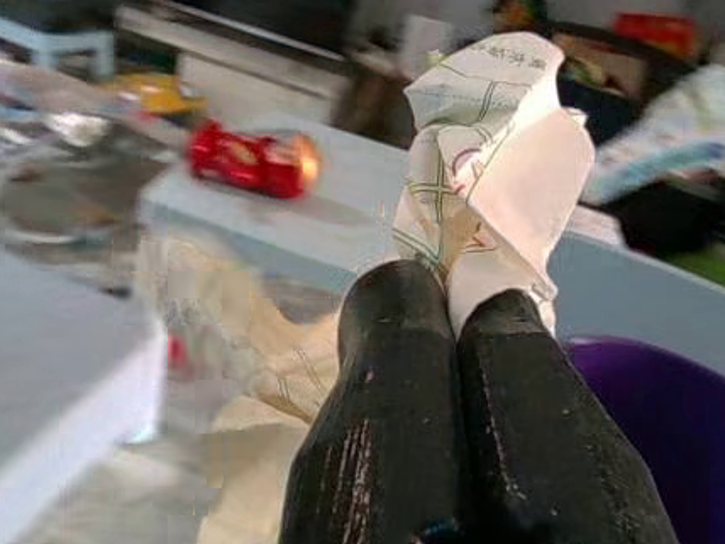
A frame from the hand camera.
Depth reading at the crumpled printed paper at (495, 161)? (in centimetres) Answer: It's roughly 10.6 cm from the lens.
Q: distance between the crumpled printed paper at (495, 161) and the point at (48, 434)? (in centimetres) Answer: The distance is about 21.5 cm.
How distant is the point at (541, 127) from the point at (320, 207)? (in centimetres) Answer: approx 95.9 cm
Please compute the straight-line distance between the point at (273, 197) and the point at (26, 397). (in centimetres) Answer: About 79.4 cm apart.
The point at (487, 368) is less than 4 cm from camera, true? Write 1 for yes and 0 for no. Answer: 0
